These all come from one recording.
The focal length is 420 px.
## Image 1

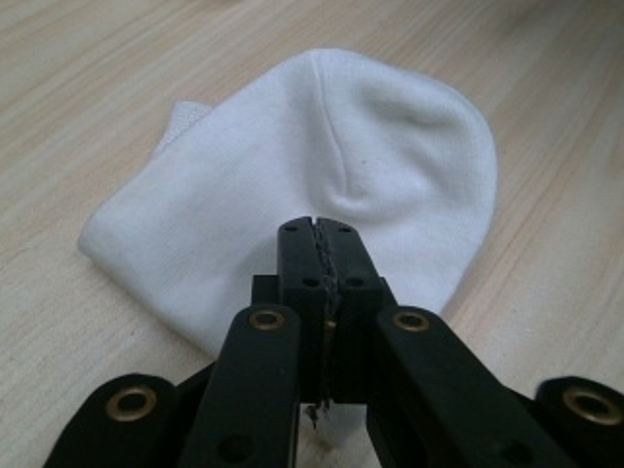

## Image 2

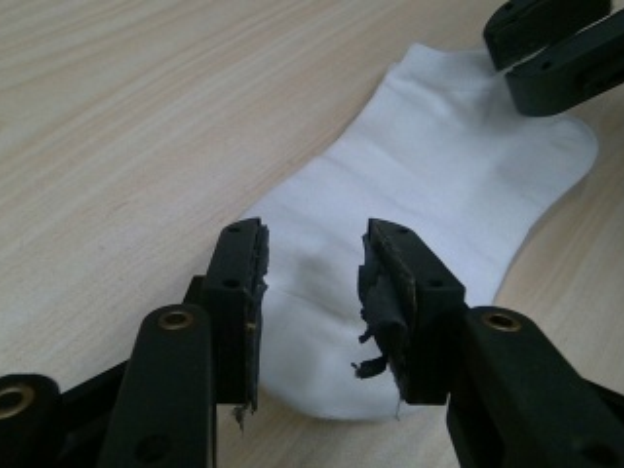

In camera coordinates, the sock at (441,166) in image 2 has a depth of 188 mm.
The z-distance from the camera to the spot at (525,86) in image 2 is 159 mm.
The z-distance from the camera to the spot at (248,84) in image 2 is 187 mm.
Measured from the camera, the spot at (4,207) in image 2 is 135 mm away.
